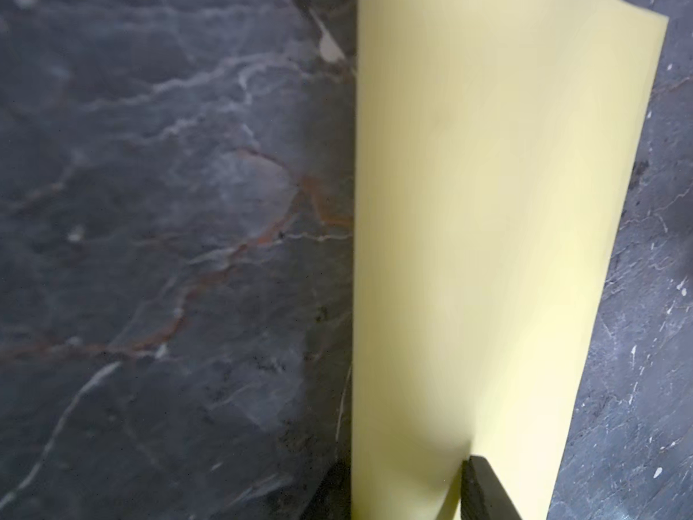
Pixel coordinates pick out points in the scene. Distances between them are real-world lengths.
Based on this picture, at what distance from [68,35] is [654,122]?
5.17 inches

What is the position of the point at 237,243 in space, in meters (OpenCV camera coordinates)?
(-0.018, -0.003, 0.070)

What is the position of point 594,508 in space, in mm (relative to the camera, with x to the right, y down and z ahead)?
(117, 110, 164)

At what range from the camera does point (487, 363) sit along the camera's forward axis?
9.1 cm

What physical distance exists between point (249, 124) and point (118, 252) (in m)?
0.027

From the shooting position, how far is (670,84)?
97mm

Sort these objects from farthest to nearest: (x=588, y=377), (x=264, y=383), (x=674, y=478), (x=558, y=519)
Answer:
1. (x=674, y=478)
2. (x=558, y=519)
3. (x=588, y=377)
4. (x=264, y=383)

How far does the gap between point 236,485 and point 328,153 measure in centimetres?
6.7

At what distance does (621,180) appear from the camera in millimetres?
97

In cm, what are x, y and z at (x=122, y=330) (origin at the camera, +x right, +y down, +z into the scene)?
(-3.5, 1.1, 6.8)

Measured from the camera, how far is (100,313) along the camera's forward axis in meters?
0.067

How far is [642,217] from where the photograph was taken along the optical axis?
0.363 feet

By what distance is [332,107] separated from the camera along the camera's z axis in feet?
0.224

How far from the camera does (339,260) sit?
7.8 cm

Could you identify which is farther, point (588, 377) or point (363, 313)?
point (588, 377)

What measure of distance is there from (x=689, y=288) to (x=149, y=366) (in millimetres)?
185

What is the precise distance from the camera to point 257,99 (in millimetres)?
64

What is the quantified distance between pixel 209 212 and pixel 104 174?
0.046ft

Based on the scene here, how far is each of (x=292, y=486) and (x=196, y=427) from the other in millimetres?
28

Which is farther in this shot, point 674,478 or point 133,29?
point 674,478

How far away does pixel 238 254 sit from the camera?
7.1 centimetres

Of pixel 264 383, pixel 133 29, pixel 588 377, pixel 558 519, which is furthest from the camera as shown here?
pixel 558 519
